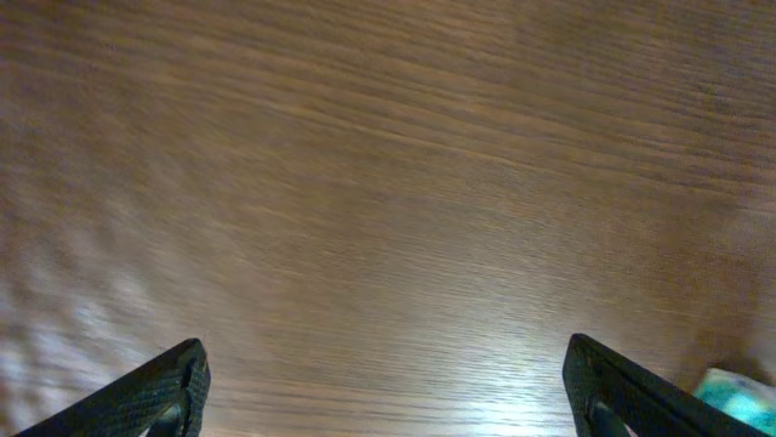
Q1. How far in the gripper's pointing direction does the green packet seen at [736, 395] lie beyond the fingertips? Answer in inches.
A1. 3.2

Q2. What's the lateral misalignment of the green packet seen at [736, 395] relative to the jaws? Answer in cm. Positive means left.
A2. -19.4

